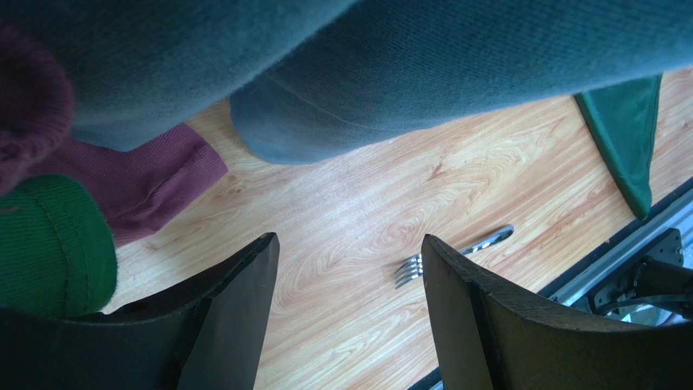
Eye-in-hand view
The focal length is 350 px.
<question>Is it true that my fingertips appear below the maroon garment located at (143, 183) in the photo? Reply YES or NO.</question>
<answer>YES.</answer>
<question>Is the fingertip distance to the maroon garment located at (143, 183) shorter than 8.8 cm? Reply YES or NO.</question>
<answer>NO</answer>
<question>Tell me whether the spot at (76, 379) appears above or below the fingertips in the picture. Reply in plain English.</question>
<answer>In the picture, the spot at (76, 379) is below the fingertips.</answer>
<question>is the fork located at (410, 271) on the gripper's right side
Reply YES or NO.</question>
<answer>YES</answer>
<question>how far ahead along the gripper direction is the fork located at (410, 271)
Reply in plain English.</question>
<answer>I'd say 9.1 cm.</answer>
